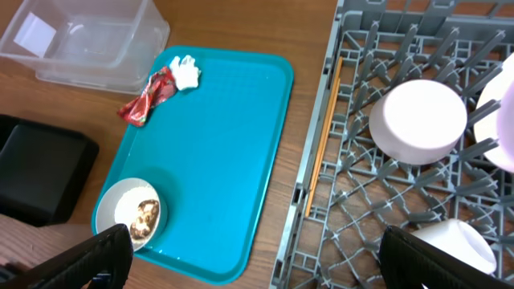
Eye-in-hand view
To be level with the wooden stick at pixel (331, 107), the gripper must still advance 0.34 m.
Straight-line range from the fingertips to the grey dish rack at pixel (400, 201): 0.35 m.
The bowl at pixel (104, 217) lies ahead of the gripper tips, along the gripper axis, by 0.28 m.
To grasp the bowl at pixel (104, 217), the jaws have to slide left.
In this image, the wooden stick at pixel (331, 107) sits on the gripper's right.
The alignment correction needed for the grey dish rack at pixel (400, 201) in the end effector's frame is 0.21 m to the right and 0.16 m down.
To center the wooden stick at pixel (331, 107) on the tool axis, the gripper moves 0.12 m to the right and 0.05 m down.
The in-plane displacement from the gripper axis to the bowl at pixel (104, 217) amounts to 0.26 m to the left and 0.23 m down.
